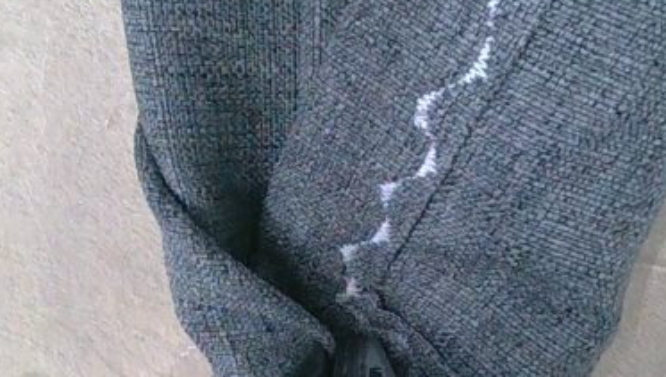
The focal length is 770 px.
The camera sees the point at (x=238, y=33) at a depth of 5.1 in.
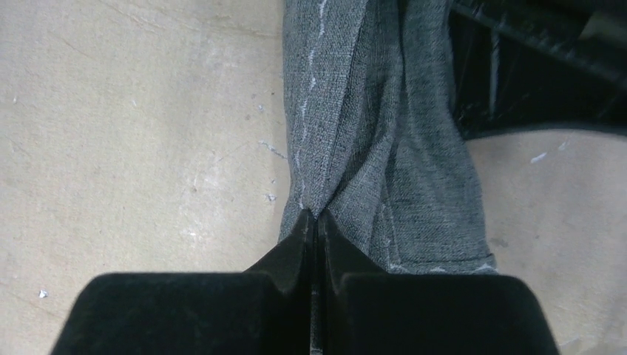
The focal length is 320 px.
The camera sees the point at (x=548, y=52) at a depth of 3.6 in.
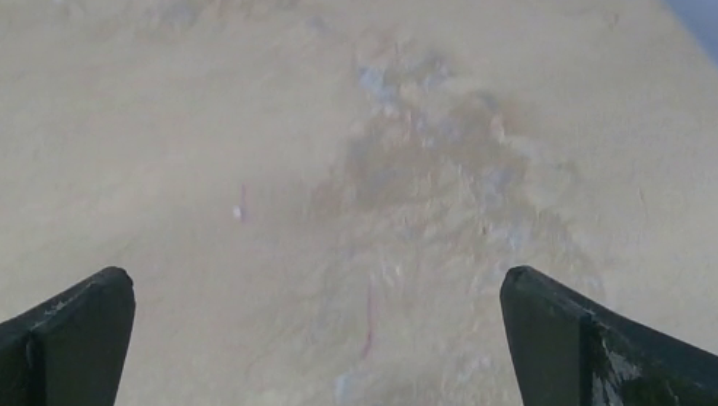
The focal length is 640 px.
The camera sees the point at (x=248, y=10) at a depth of 12.5 in.
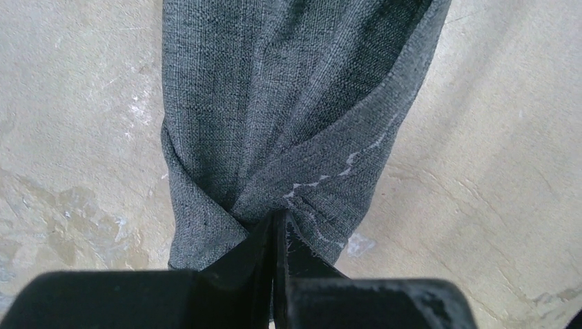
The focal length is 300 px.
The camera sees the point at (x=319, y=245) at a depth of 5.7 in.
